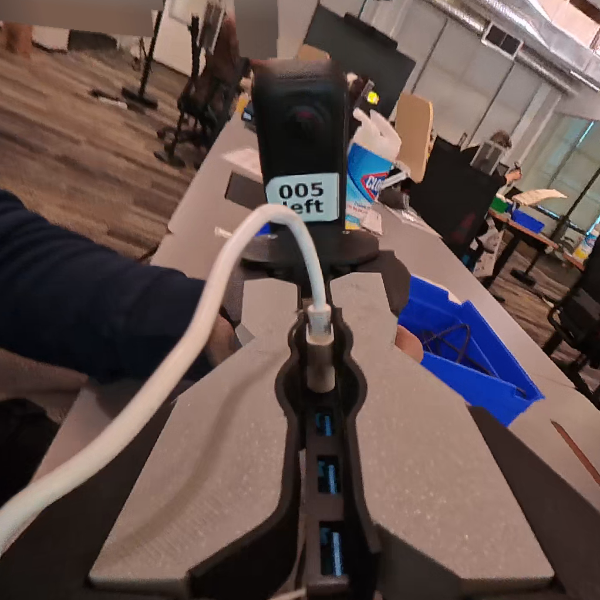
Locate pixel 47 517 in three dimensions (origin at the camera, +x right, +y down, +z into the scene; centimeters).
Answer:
(-3.8, 3.4, 7.0)

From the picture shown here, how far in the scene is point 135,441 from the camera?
0.282ft

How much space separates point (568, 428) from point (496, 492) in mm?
701

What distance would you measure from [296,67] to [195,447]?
0.197 metres

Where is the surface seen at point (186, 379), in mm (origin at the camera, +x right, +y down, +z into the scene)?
(-83, 63, 351)

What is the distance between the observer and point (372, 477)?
7.5cm

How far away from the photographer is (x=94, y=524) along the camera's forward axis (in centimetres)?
6.8

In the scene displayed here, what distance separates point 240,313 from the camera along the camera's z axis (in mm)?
199

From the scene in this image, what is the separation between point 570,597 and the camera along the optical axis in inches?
2.18

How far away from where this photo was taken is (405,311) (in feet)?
1.998

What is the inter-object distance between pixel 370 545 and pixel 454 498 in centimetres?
1.6

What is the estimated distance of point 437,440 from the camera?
3.25 inches

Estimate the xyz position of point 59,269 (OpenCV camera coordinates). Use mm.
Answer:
(-171, -17, 355)

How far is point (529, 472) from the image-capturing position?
75 mm

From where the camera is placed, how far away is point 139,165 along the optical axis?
3.547m
